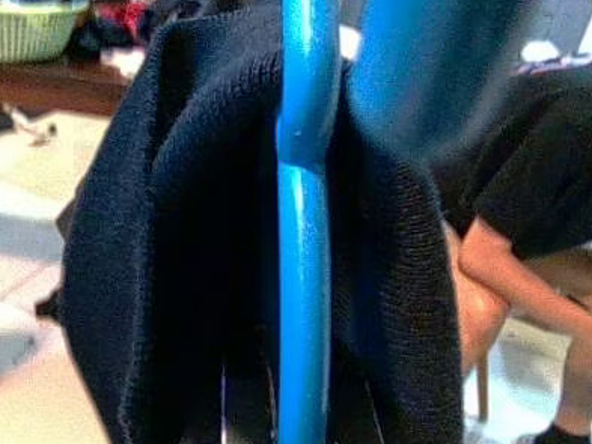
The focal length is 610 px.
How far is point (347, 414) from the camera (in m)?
0.076
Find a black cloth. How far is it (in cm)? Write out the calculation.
Pixel: (549, 176)
Opposite edges: (538, 73), (563, 249)
Size in the image = √((563 - 538)² + (249 - 73)²) = 178 px
Real size ≈ 25.4 cm
Depth = focal length · real size / size in the image = 610 · 25.4 / 178 = 87.0 cm
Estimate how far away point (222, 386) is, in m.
0.078
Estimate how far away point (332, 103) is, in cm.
7.2
